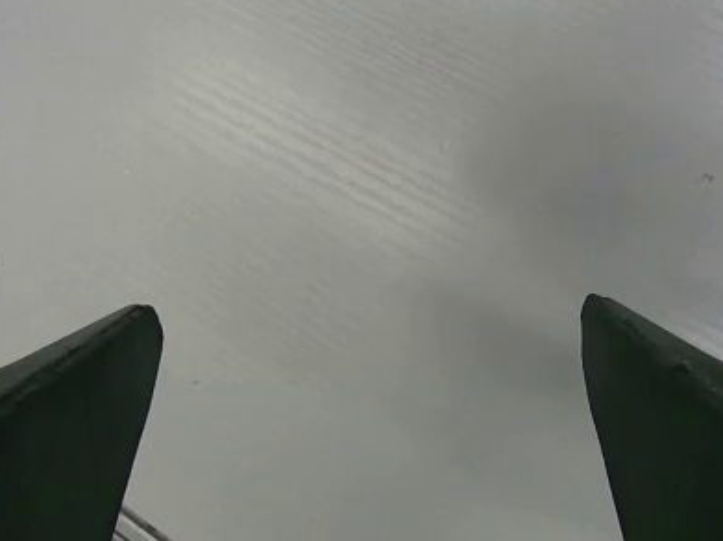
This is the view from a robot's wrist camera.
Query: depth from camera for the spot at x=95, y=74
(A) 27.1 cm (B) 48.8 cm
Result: A
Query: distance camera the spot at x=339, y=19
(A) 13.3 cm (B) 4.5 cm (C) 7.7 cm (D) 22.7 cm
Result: D
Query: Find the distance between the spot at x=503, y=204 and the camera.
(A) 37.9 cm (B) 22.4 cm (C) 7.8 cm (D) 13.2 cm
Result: B
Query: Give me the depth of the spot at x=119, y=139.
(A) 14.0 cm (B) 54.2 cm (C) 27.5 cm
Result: C
